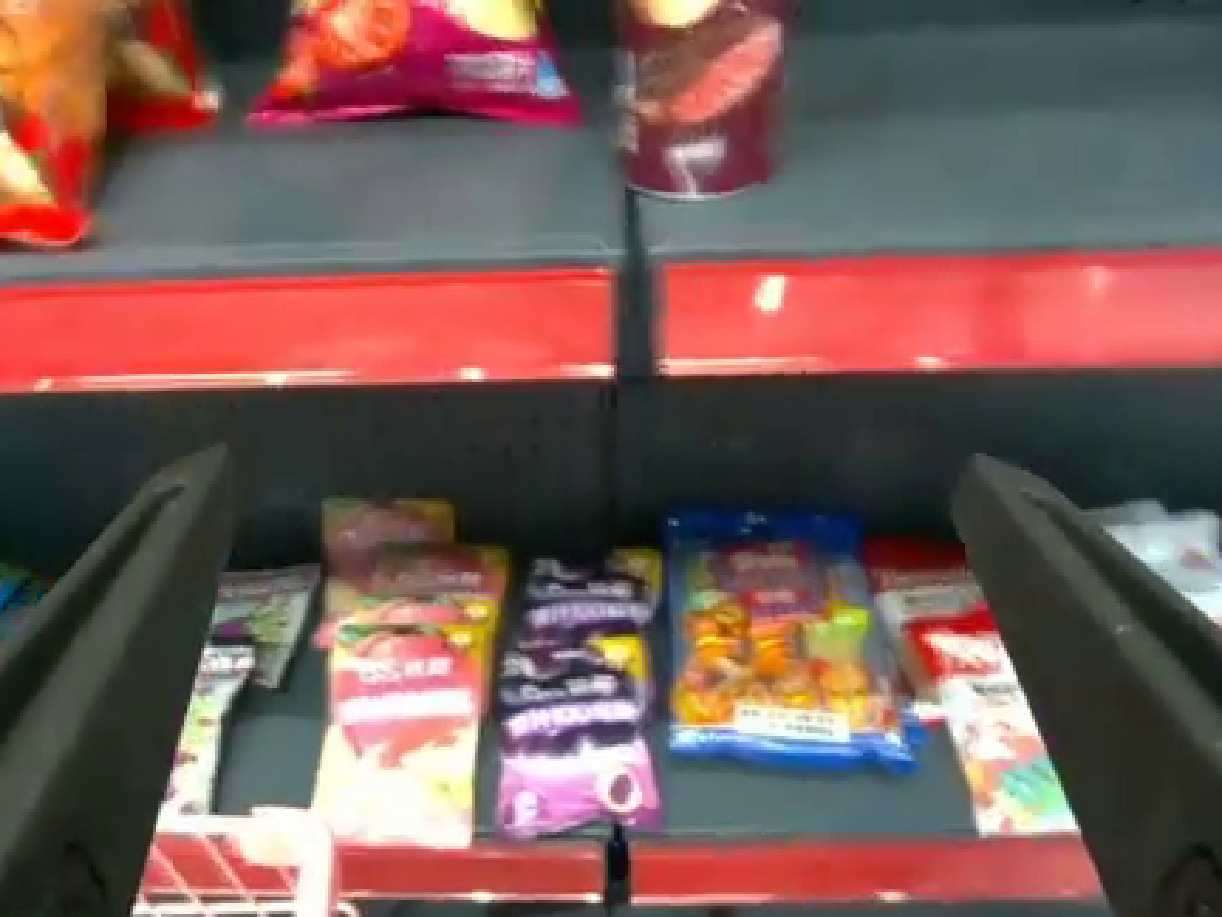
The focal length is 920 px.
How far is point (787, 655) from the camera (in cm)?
67.1
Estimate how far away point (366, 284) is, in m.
0.332
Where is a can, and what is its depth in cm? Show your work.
Pixel: (700, 46)
Edges: (618, 99), (779, 99)
Apparent size = 779 - 618 = 161 px
Real size ≈ 6.4 cm
Depth = focal length * real size / apparent size = 920 * 6.4 / 161 = 36.6 cm
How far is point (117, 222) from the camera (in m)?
0.379
